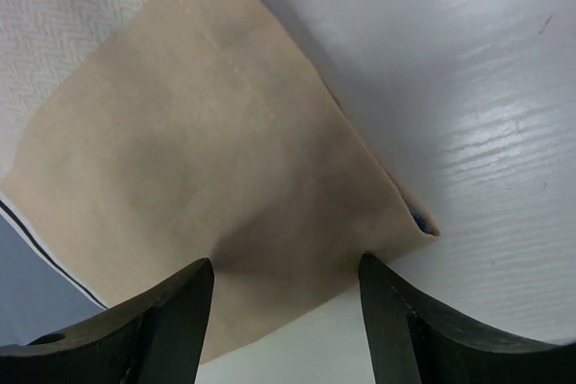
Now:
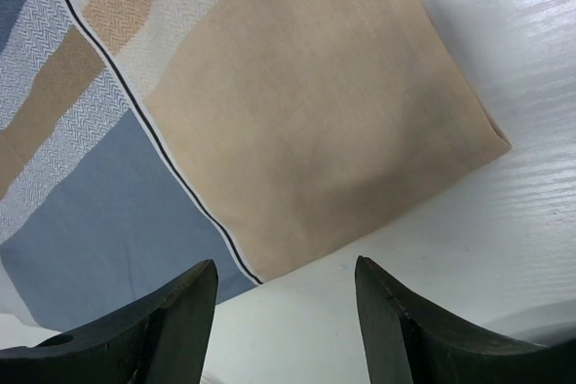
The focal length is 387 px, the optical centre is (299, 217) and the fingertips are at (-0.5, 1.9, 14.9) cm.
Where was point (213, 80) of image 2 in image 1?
[79, 170]
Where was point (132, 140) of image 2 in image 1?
out of view
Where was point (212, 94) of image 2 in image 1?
[80, 186]
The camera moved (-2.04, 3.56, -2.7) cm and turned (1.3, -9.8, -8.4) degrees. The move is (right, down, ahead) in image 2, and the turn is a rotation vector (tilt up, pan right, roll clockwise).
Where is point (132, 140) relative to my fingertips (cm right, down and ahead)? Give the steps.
Match in image 1: out of view, so can't triangulate
Depth by eye ≈ 22.1 cm
Right of the camera = (x − centre x) × depth ÷ focal length = (132 − 299) × 22.1 ÷ 387 = -9.5 cm
Down from the camera = (y − centre y) × depth ÷ focal length = (140 − 217) × 22.1 ÷ 387 = -4.4 cm
From the fingertips = (right, down, depth) − fingertips = (-9.5, -4.4, 22.1) − (-0.5, 1.9, 14.9) = (-9.0, -6.3, 7.2) cm
Is that point where the fingertips would close? no
